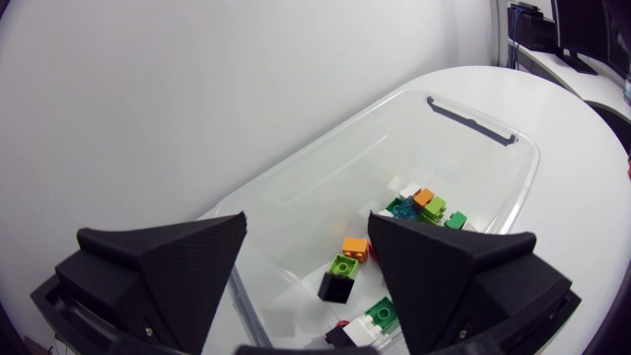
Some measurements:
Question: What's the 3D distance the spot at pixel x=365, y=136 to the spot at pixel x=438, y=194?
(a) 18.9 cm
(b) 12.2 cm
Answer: a

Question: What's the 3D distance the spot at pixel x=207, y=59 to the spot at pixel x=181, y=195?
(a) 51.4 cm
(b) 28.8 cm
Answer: b

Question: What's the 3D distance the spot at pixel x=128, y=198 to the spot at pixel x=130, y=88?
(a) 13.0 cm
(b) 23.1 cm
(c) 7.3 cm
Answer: b

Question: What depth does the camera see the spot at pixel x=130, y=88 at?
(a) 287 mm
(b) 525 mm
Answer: a

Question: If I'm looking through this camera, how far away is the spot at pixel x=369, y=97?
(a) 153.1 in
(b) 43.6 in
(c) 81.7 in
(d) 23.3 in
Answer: d

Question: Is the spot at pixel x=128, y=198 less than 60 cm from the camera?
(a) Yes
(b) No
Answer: a

